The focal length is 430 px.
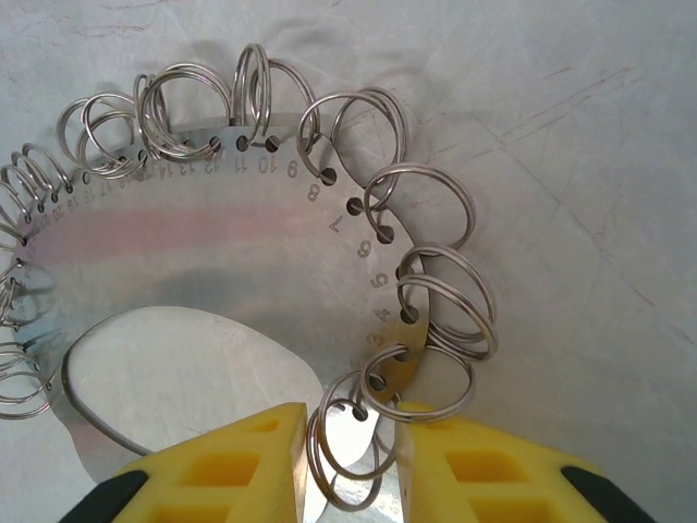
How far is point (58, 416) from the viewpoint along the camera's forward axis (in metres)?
0.17

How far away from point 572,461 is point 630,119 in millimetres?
59

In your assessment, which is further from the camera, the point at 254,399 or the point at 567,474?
the point at 254,399

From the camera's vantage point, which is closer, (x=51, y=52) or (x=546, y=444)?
(x=546, y=444)

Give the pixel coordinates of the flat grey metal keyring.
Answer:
(218, 229)

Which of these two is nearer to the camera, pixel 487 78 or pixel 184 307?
pixel 487 78

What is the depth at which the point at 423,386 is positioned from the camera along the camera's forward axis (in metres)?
0.10

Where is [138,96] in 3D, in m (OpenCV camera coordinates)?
(-0.060, -0.049, 0.125)

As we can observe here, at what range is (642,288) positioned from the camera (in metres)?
0.08

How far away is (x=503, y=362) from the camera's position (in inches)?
3.47

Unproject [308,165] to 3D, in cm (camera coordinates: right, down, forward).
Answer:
(-0.8, -2.3, 10.2)

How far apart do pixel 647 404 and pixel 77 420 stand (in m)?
0.18

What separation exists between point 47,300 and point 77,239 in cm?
3.4

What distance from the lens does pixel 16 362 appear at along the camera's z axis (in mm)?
179

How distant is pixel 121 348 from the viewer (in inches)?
5.76

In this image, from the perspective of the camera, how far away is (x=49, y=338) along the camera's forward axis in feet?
0.54

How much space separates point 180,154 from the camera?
0.12 meters
